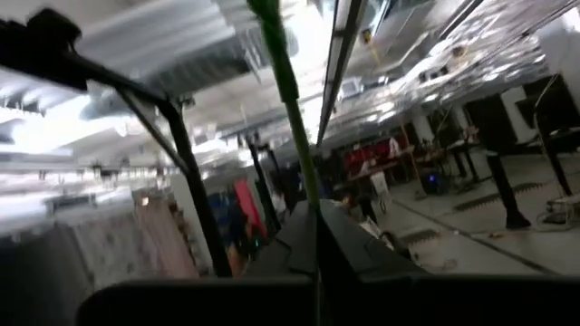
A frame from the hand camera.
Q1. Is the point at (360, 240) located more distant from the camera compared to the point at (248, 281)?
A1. Yes.

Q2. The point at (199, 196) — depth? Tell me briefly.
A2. Somewhere near 88.2cm.

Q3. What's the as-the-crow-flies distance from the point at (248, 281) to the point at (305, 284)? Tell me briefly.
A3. 0.7cm or so.

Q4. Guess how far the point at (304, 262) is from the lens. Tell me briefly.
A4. Roughly 6.1cm from the viewpoint.

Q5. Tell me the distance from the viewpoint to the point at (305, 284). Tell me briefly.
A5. Approximately 3.4cm.

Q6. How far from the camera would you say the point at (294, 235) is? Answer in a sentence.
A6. It's 7.3cm away.

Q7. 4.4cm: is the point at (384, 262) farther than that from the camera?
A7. Yes.

